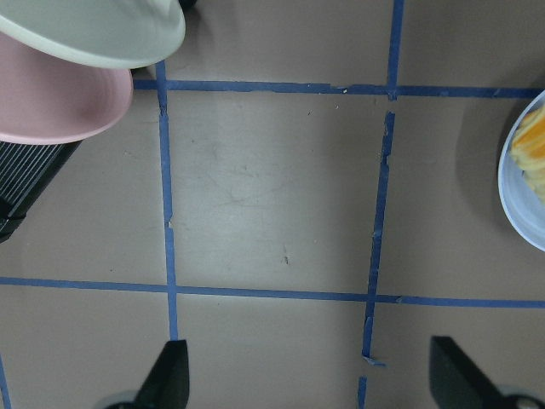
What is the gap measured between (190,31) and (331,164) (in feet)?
0.659

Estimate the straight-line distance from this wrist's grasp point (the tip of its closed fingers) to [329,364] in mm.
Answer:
376

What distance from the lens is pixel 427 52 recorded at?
396 millimetres

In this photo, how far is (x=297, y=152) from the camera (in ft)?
1.413

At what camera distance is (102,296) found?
49.2 centimetres

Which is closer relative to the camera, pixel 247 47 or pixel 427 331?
pixel 247 47

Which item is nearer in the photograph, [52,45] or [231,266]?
[52,45]

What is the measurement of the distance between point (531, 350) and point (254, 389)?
351 mm

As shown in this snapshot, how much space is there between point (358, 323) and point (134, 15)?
41.1cm

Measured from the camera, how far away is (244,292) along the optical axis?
1.580ft

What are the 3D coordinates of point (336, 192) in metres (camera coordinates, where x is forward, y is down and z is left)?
(0.441, -0.016, -0.069)

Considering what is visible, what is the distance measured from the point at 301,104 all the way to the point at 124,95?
6.86 inches

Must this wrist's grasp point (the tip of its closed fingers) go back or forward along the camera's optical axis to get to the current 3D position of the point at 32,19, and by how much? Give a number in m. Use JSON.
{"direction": "forward", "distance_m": 0.095}

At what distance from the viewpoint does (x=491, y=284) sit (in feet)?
1.516

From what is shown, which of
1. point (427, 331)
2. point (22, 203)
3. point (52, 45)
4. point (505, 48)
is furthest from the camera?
point (427, 331)

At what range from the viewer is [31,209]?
0.464m

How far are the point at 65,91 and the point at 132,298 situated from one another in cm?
25.9

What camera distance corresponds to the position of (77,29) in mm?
287

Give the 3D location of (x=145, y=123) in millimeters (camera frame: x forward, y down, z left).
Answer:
(430, -89, 141)

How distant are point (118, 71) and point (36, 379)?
1.419 ft

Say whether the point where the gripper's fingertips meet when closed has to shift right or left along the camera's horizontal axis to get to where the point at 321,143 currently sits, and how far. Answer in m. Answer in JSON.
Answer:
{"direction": "right", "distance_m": 0.038}

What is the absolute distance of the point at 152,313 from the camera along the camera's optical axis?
49.5 cm

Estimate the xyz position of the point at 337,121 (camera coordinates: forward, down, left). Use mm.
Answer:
(419, -90, -67)

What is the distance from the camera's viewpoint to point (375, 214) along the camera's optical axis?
0.446m

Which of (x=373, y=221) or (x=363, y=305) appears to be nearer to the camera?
(x=373, y=221)

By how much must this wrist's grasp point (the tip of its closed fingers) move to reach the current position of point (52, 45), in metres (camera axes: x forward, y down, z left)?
(0.089, -0.159, 0.154)

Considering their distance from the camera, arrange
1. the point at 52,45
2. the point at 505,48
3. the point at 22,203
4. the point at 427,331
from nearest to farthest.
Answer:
the point at 52,45, the point at 505,48, the point at 22,203, the point at 427,331
